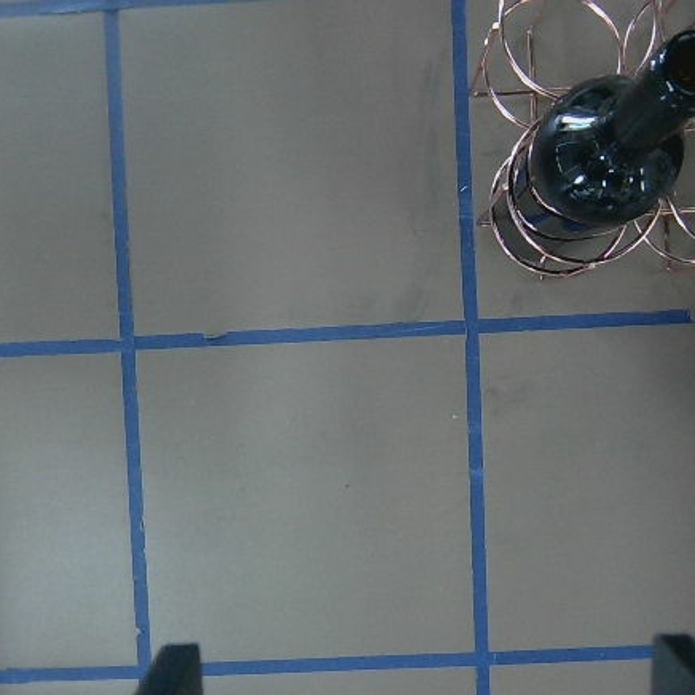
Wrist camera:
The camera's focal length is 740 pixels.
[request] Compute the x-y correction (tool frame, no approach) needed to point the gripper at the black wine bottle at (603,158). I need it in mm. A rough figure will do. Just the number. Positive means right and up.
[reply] (96, 144)
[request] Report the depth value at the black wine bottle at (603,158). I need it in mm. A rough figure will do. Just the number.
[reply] 339
